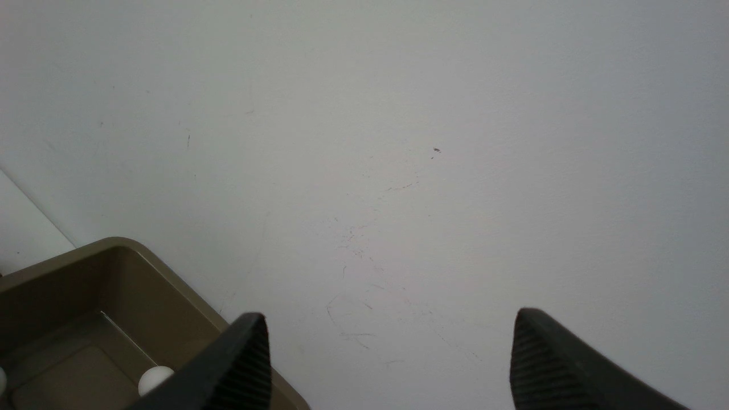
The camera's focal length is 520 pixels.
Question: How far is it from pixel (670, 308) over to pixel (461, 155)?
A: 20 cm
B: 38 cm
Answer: A

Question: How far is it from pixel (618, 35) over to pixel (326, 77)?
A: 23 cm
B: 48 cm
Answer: A

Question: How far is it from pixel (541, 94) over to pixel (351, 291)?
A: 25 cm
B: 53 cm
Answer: A

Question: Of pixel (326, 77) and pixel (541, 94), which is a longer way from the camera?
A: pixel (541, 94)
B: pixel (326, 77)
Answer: B

